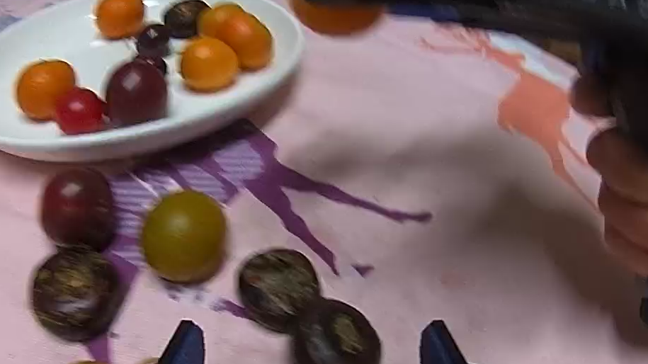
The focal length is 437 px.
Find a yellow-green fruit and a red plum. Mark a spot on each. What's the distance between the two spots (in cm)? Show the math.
Yellow-green fruit: at (182, 234), depth ~ 16.7 cm
Red plum: at (76, 205), depth ~ 17.1 cm
Offset across the image ~ 5.3 cm
Depth offset = 17.1 - 16.7 = 0.4 cm
Distance = sqrt(offset across the image**2 + depth offset**2) = sqrt(5.3**2 + 0.4**2) = 5.3 cm
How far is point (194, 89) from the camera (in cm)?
27.4
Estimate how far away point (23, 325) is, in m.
0.158
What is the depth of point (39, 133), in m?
0.231
